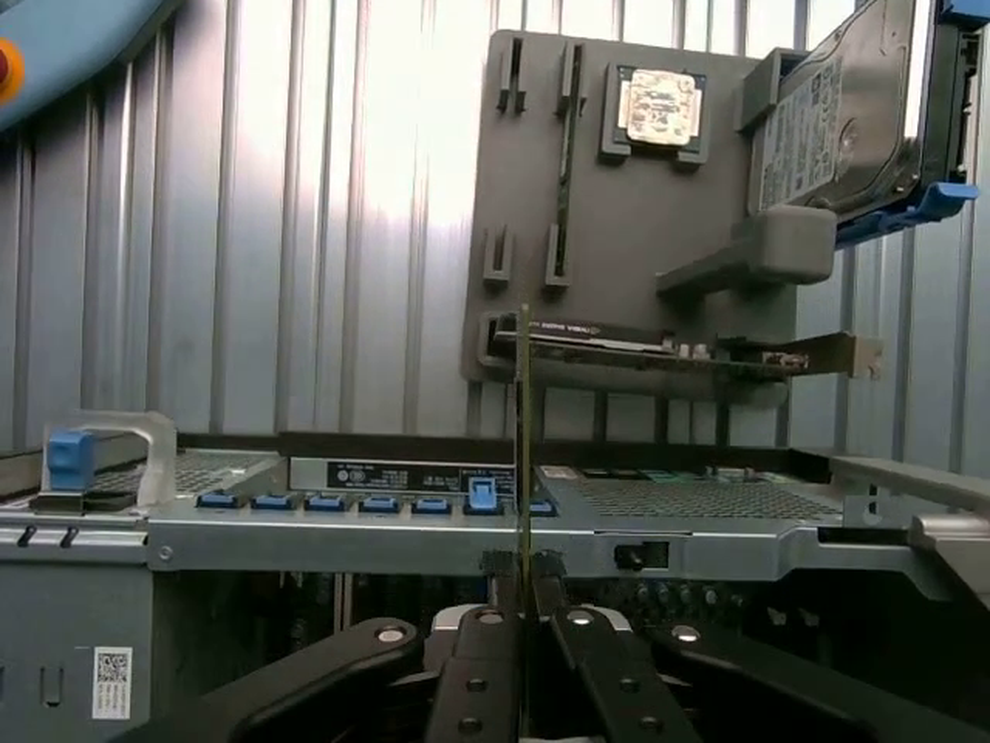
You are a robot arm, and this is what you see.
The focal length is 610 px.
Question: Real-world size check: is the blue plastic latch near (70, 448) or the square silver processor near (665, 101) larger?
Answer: The square silver processor.

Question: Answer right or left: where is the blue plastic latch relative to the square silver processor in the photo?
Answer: Left.

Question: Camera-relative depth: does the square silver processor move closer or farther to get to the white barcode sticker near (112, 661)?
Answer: Closer.

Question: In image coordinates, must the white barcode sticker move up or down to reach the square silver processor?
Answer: Up.

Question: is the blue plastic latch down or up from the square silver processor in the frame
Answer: Down.

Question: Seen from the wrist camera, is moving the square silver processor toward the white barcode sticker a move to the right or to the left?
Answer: Left.

